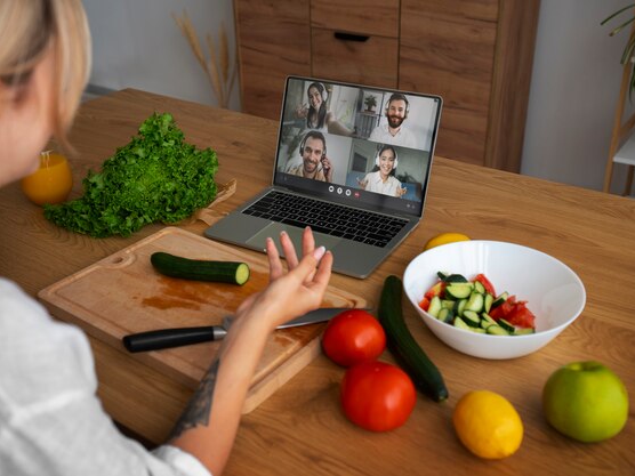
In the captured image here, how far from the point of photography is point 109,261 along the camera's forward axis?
54.1 inches

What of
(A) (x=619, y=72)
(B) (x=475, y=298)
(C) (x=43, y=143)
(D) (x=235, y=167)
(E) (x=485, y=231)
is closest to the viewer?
(C) (x=43, y=143)

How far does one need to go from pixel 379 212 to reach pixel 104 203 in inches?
23.3

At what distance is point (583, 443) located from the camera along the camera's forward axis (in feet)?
3.09

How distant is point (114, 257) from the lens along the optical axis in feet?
4.56

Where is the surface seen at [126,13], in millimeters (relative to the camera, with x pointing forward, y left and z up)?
(5001, 1372, 1614)

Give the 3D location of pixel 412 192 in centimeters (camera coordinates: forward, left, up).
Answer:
(149, -20, 10)

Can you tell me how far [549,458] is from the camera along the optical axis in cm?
92

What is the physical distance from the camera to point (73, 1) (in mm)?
824

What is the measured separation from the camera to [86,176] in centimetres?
176

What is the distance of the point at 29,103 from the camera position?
83 centimetres

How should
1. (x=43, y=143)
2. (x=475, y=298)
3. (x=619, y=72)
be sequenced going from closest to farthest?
(x=43, y=143) → (x=475, y=298) → (x=619, y=72)

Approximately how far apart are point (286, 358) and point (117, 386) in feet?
0.87

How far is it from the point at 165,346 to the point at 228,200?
1.95ft

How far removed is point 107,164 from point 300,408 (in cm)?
77

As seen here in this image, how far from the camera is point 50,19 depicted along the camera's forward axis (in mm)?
797

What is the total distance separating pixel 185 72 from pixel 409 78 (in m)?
2.10

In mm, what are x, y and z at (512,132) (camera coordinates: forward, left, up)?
(3321, -915, 494)

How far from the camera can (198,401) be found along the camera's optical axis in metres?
0.97

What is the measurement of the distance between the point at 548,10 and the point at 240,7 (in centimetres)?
153

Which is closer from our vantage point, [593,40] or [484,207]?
[484,207]

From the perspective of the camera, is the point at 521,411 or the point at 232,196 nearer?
the point at 521,411

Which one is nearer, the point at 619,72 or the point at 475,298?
the point at 475,298
